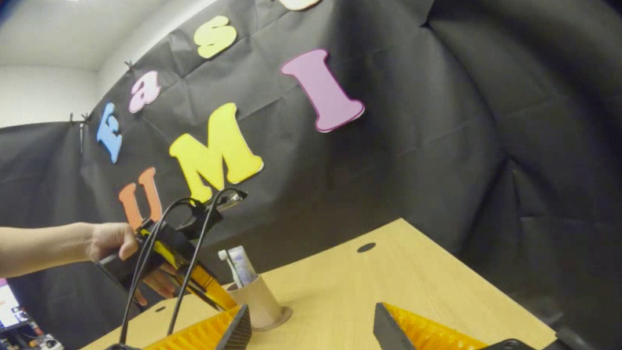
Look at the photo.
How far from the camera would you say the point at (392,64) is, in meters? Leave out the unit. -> 0.702
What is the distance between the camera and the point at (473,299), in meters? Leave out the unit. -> 0.217
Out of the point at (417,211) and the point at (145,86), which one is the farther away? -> point at (145,86)
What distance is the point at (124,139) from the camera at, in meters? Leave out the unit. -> 1.087
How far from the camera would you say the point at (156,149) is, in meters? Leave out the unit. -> 0.999
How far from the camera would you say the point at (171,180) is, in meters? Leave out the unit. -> 0.954
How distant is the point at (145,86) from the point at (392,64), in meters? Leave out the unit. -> 1.215
